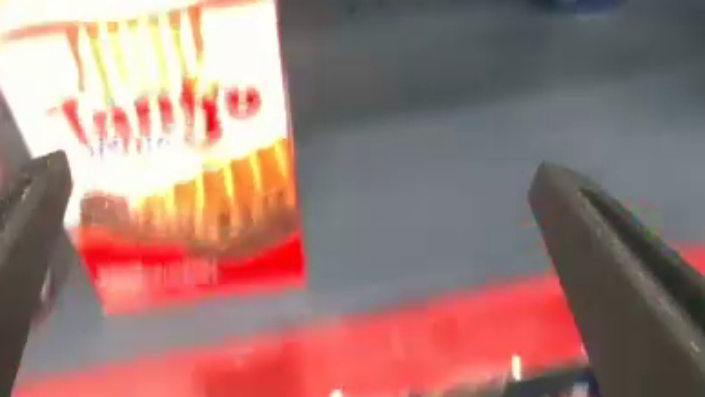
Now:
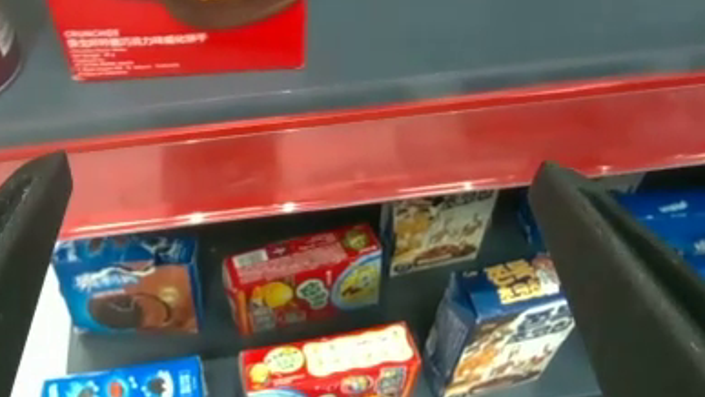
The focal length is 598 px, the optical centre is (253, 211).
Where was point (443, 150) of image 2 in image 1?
[437, 349]
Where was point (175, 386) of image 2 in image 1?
out of view
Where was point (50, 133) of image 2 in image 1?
[83, 364]
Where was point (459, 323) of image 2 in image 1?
out of view
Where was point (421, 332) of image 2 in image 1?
out of view
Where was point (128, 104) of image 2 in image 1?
[154, 333]
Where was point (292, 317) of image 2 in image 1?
out of view
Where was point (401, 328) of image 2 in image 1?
out of view
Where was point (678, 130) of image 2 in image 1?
hidden
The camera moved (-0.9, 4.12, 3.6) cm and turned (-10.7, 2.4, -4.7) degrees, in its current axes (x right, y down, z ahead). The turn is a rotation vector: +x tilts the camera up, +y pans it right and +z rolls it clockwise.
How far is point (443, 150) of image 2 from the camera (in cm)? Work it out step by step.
Same point in image 1: (437, 349)
Lens distortion: small
Without the rotation = (437, 349) rotated by (10.7, -2.4, 4.7) degrees = (398, 247)
Parallax in y = 247 - 150 = 97 px
Pixels from centre = 247 - 211 = 36 px
Depth = (focal length * move down - pixels from centre * move ahead) / parallax = (598 * 4.12 - 36 * 3.6) / 97 = (2463.76 - 129.6) / 97 = 2334.16 / 97 = 24.1 cm
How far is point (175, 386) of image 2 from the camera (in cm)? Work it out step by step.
Same point in image 1: out of view, so can't triangulate
Depth by eye: about 47.4 cm
